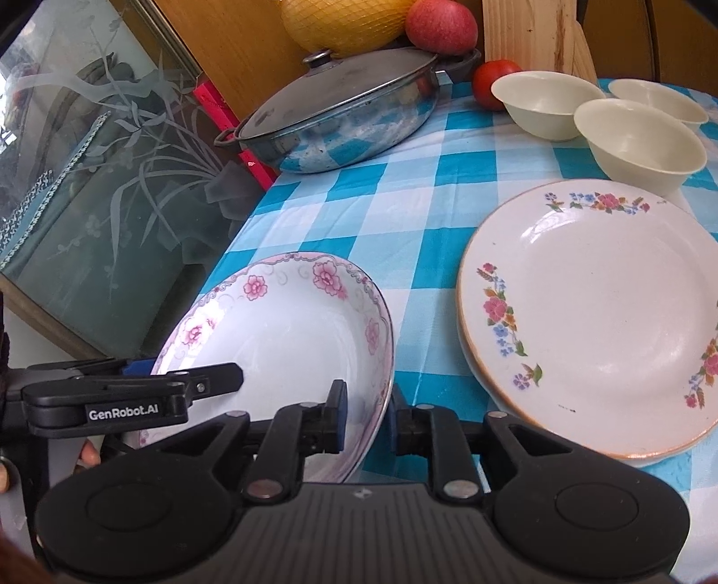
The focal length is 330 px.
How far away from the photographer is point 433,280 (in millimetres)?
210

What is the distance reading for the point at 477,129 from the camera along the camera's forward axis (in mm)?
307

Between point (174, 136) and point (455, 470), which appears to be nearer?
point (455, 470)

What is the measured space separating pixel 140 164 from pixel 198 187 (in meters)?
0.165

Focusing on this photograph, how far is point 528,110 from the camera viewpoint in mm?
219

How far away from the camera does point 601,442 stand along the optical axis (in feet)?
0.320

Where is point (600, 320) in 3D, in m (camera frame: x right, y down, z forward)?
(0.121, 0.004, 0.139)

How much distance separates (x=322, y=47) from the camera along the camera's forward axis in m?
0.309

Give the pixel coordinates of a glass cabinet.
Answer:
[90,179]

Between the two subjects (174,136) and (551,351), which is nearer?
(551,351)

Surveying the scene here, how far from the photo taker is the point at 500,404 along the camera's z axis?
13.0 cm

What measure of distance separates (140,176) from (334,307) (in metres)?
0.649

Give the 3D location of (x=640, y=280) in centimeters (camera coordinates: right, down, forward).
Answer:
(15.5, -1.7, 13.8)

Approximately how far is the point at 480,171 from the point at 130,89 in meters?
0.747

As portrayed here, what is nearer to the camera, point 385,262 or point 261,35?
point 385,262

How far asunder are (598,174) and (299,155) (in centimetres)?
28.5

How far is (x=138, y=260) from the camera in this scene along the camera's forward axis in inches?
23.20

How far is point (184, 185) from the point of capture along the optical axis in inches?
25.81
